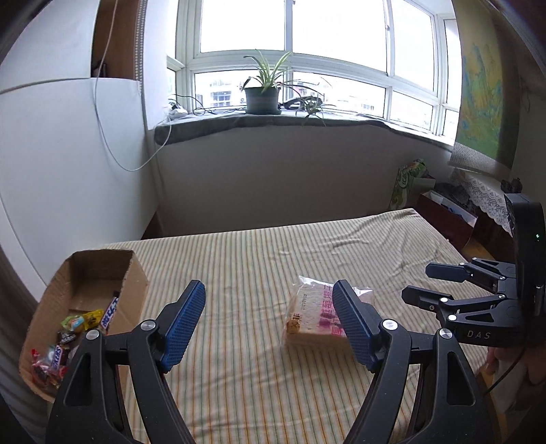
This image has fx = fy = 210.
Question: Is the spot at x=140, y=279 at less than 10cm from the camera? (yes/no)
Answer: no

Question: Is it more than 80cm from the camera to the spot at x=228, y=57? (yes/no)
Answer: yes

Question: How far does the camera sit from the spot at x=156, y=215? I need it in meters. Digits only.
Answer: 0.791

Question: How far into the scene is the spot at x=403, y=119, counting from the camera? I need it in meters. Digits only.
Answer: 1.426

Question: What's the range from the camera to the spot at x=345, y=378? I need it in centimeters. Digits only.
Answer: 18.1

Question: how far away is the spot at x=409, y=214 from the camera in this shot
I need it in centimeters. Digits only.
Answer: 46.5

